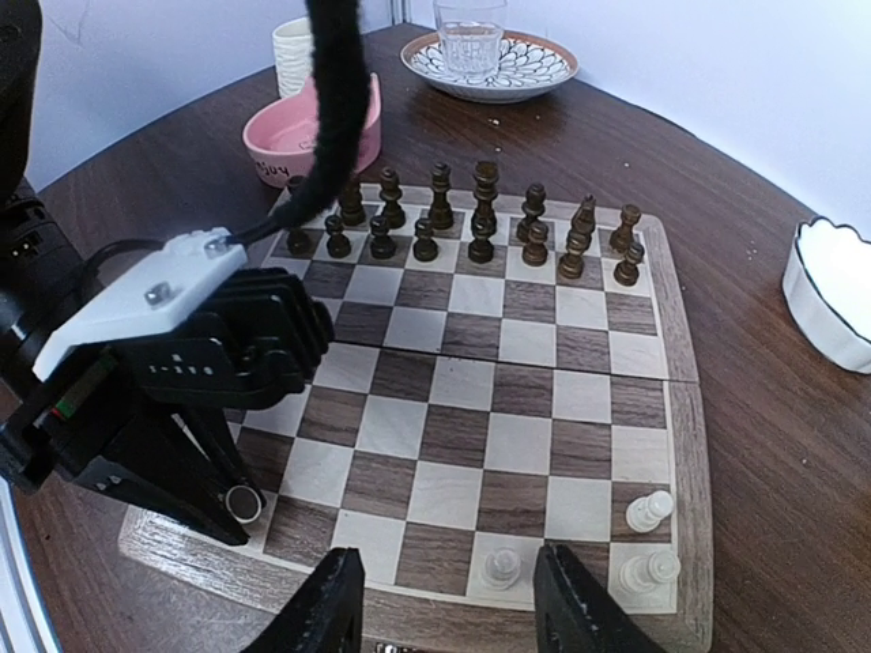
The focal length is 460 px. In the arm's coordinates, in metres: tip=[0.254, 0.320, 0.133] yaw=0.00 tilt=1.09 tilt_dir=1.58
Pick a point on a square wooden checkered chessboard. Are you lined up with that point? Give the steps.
Square wooden checkered chessboard: at (494, 404)
Spot straight below the gripper: (453, 602)
Offset right in the picture ~ 0.022 m
Offset up in the picture ~ 0.094 m
Picture right, in the arm's axes = (cos(yaw), sin(yaw)) = (cos(0.00), sin(0.00)) = (1.000, 0.000)
Picture up, in the arm's axes = (-sin(yaw), cos(yaw)) = (0.000, 1.000)
Move = offset right * picture right + offset up * picture up = 0.022 * (1.000, 0.000) + 0.094 * (0.000, 1.000) = (0.022, 0.094) m
New position = tip + move = (0.254, 0.320) + (0.022, 0.094) = (0.276, 0.414) m
Length of the move = sqrt(0.022**2 + 0.094**2) = 0.097 m
Lined up (within 0.02 m)? 0.097 >= 0.02, so no
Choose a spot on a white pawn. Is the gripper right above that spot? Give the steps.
White pawn: at (645, 513)
Spot straight below the gripper: (453, 602)
Offset right in the picture ~ 0.085 m
Offset up in the picture ~ 0.030 m
Picture right, in the arm's axes = (cos(yaw), sin(yaw)) = (cos(0.00), sin(0.00)) = (1.000, 0.000)
Picture up, in the arm's axes = (-sin(yaw), cos(yaw)) = (0.000, 1.000)
Move = offset right * picture right + offset up * picture up = 0.085 * (1.000, 0.000) + 0.030 * (0.000, 1.000) = (0.085, 0.030) m
New position = tip + move = (0.254, 0.320) + (0.085, 0.030) = (0.339, 0.350) m
Length of the move = sqrt(0.085**2 + 0.030**2) = 0.090 m
Lined up (within 0.02 m)? 0.090 >= 0.02, so no
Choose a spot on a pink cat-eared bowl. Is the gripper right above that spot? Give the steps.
Pink cat-eared bowl: at (279, 135)
Spot straight below the gripper: (453, 602)
Offset right in the picture ~ -0.165 m
Offset up in the picture ~ 0.393 m
Picture right, in the arm's axes = (cos(yaw), sin(yaw)) = (cos(0.00), sin(0.00)) = (1.000, 0.000)
Picture up, in the arm's axes = (-sin(yaw), cos(yaw)) = (0.000, 1.000)
Move = offset right * picture right + offset up * picture up = -0.165 * (1.000, 0.000) + 0.393 * (0.000, 1.000) = (-0.165, 0.393) m
New position = tip + move = (0.254, 0.320) + (-0.165, 0.393) = (0.089, 0.713) m
Length of the move = sqrt((-0.165)**2 + 0.393**2) = 0.426 m
Lined up (within 0.02 m)? 0.426 >= 0.02, so no
